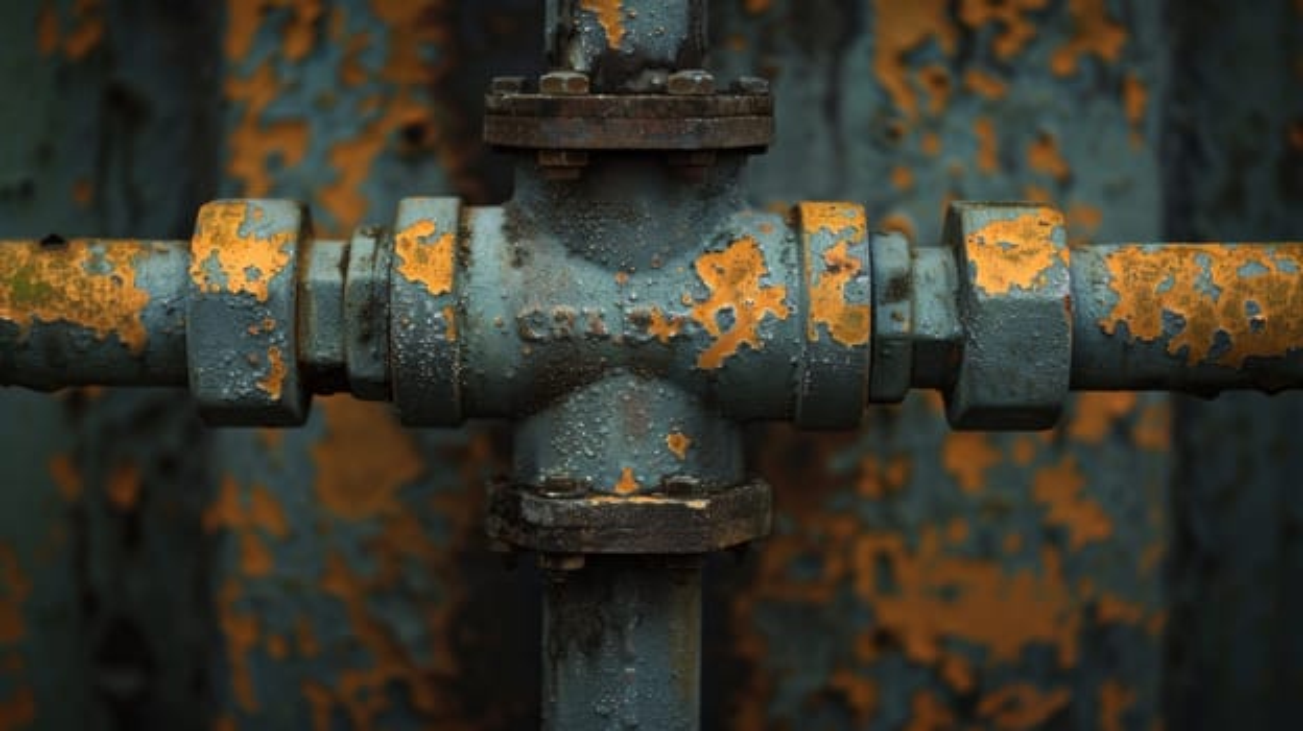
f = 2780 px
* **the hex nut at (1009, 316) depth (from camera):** 0.93 metres.
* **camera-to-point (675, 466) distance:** 0.95 metres.
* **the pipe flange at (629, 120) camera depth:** 0.92 metres.
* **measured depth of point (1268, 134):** 1.26 metres.
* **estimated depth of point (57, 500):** 1.26 metres.
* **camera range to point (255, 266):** 0.93 metres.
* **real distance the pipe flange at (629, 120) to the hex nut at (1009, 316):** 0.14 metres.
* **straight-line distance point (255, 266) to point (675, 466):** 0.16 metres.
